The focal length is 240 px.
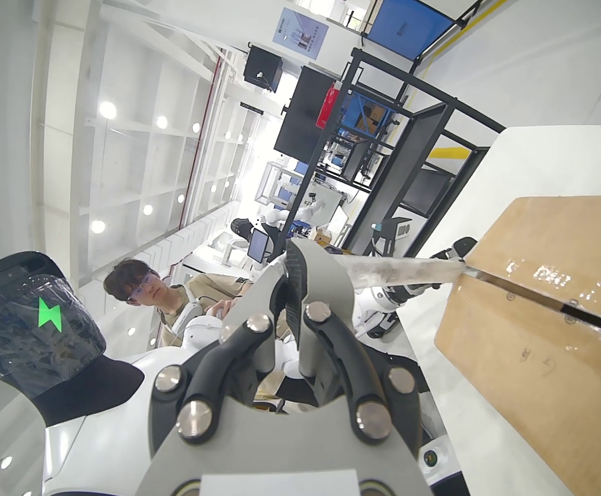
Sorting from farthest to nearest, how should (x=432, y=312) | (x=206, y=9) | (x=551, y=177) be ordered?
(x=206, y=9) > (x=432, y=312) > (x=551, y=177)

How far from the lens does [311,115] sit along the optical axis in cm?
312.3

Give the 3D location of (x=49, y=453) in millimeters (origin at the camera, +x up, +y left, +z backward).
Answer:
(-301, 369, -306)

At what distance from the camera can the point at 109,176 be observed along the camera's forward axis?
11.482ft

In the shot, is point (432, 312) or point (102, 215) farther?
point (102, 215)

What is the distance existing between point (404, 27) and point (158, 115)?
3924 mm

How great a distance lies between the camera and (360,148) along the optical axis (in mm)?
1871

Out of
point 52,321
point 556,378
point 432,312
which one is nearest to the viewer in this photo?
point 556,378

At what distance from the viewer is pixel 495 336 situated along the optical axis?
0.267m

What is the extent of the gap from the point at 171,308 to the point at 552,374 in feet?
3.665

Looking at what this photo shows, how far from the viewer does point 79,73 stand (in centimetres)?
246.8

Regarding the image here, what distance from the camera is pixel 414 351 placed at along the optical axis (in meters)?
0.616

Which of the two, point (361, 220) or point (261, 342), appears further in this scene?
point (361, 220)

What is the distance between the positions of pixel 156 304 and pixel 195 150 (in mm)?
4898

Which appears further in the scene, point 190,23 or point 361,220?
point 190,23

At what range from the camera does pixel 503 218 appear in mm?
319

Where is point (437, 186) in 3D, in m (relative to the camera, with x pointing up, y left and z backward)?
(0.408, -0.950, -1.644)

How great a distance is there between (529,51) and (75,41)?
427.8 cm

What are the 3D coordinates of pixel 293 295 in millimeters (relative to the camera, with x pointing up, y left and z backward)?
(-24, 4, -115)

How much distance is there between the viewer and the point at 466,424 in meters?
0.412

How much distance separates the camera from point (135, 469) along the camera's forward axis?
30.4 cm

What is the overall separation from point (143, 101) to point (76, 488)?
4715 millimetres

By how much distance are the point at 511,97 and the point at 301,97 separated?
232.4 centimetres
